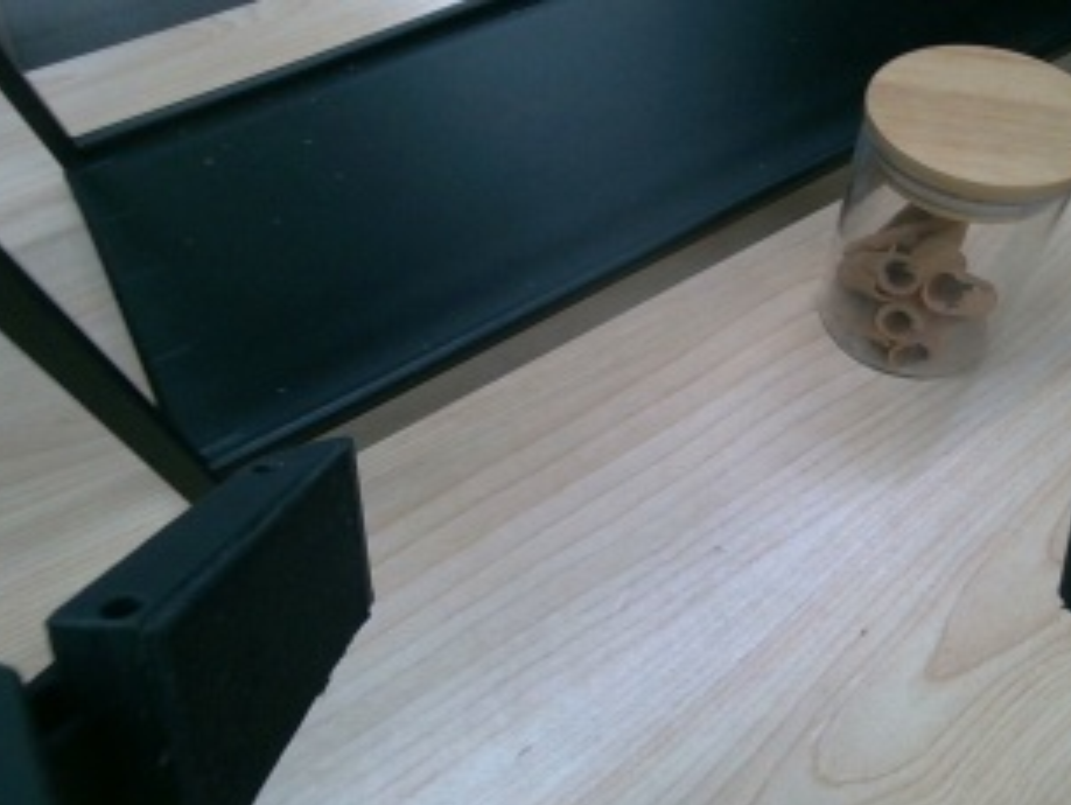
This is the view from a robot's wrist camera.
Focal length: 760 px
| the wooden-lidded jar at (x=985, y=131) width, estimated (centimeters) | 5.8 |
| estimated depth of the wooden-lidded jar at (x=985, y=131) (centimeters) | 19.6 |
